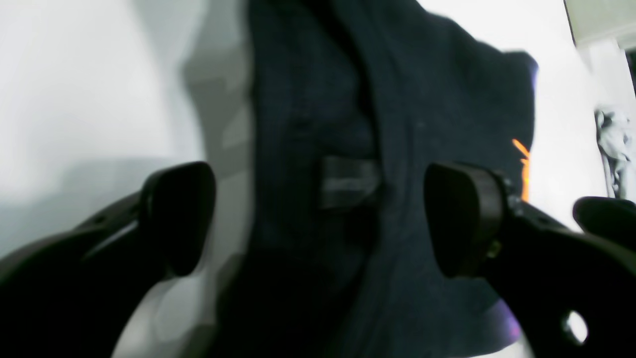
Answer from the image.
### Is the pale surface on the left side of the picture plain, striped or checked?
Plain

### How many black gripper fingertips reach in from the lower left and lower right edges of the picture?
Two

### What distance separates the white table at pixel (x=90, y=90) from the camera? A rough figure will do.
10 cm

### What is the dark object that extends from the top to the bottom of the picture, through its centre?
A piece of black fabric

